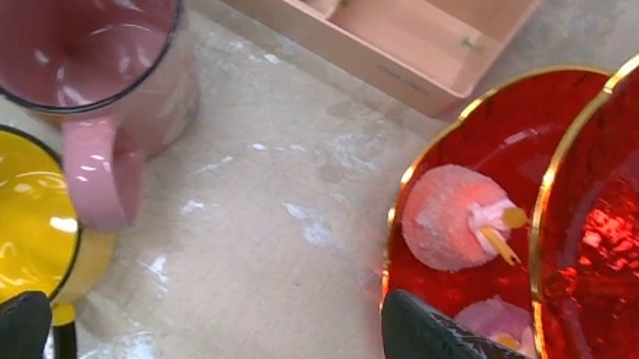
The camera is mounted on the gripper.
Q1. Would the gripper fingertips be able to reach the pink sweet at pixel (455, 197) by moving at most 40 centimetres in a straight line? Write 1 for yes and 0 for no.
A1. 1

Q2. Would the fingers be to the right of the pink mug in this picture? Write 1 for yes and 0 for no.
A2. 1

Q3. In the displayed image, does the pink mug lie down or up relative to the pink sweet?
A3. up

